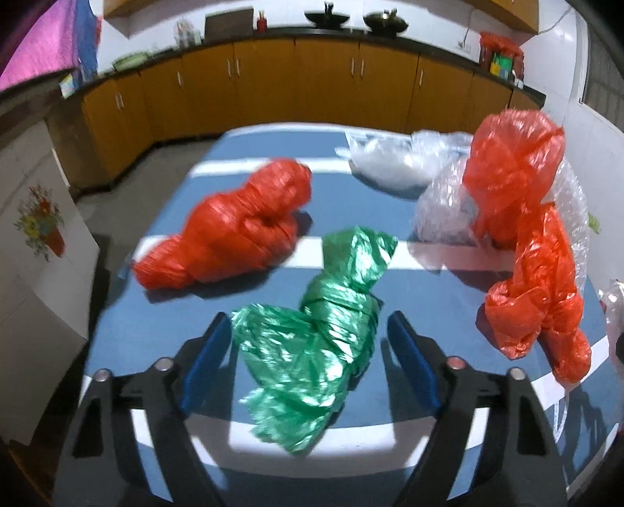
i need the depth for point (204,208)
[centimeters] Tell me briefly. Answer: The camera sees point (204,208) at a depth of 13.6 cm.
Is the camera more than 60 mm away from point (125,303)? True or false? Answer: True.
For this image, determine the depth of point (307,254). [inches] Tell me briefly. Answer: Point (307,254) sits 6.8 in from the camera.
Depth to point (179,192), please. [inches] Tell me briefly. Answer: From where the picture was taken, point (179,192) is about 8.9 in away.
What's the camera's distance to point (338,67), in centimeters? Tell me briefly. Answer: From the viewpoint of this photo, point (338,67) is 109.5 cm away.
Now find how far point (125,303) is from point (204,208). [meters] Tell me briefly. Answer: Point (204,208) and point (125,303) are 0.095 m apart.
